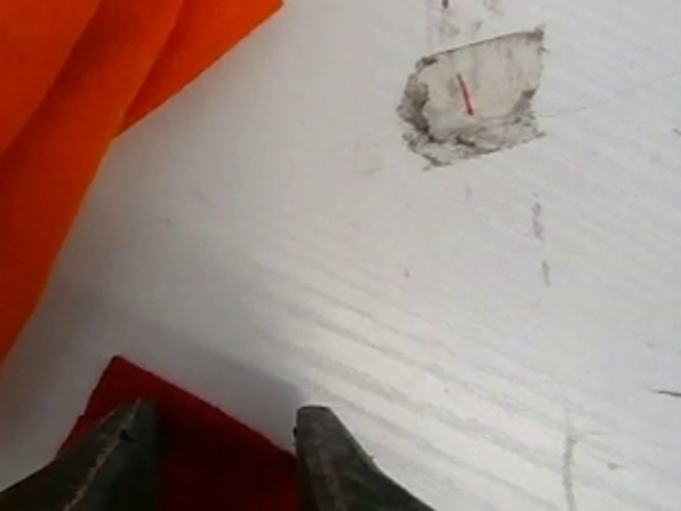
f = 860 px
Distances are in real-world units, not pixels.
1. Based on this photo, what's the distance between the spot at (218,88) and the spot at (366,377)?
Roughly 59 millimetres
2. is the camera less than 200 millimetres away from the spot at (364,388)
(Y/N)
Y
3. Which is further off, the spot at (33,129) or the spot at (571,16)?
The spot at (571,16)
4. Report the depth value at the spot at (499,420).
Roughly 163 millimetres
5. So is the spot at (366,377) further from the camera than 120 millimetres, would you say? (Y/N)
Y
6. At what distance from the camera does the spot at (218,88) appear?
Roughly 156 millimetres
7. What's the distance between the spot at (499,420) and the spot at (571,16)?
Roughly 77 millimetres
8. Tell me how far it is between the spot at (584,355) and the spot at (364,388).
Roughly 43 millimetres
